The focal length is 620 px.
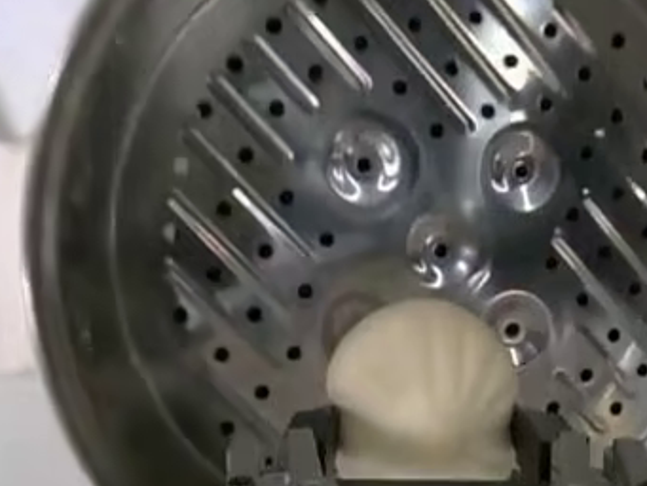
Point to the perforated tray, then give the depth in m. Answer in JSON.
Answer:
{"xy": [257, 207], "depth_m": 0.264}

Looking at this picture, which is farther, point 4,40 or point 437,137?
point 4,40

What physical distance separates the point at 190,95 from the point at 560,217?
0.165 m

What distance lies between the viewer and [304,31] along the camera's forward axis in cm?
26.1

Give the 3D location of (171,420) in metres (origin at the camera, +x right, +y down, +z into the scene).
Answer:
(-0.059, 0.070, 0.250)

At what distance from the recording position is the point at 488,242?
0.270 meters

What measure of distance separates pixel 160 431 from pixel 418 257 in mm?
127

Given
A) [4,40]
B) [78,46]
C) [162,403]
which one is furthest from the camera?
[4,40]

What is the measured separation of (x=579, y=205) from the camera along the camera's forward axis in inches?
10.64

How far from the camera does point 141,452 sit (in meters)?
0.252

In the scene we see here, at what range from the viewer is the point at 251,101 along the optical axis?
0.262 metres

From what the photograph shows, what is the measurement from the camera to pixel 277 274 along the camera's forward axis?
0.266 meters

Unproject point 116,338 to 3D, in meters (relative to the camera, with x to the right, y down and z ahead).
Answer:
(-0.074, 0.035, 0.234)

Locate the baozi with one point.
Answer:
(422, 388)

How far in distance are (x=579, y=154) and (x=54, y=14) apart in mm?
320

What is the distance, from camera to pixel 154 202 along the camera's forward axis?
254 millimetres

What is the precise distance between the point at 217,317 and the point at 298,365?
42 mm

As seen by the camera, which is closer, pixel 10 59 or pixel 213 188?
pixel 213 188

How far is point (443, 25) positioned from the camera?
0.264m
